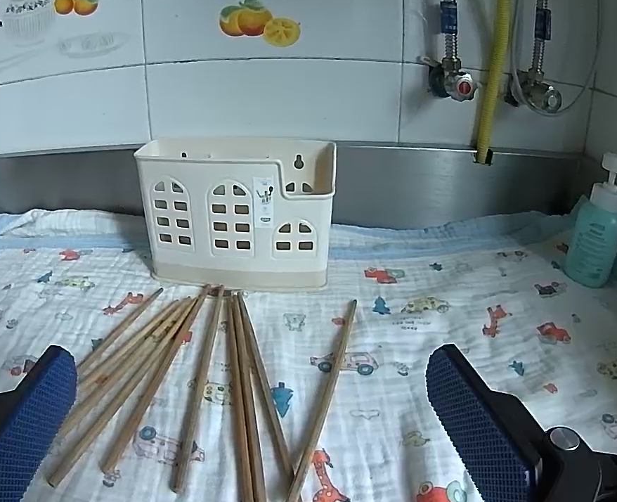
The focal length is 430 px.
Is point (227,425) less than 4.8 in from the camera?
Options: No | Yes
No
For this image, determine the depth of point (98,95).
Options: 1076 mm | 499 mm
499 mm
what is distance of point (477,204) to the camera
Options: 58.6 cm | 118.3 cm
58.6 cm
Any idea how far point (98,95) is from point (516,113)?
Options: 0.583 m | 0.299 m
0.583 m
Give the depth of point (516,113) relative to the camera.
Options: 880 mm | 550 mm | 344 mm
550 mm
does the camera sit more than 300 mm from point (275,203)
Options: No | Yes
Yes
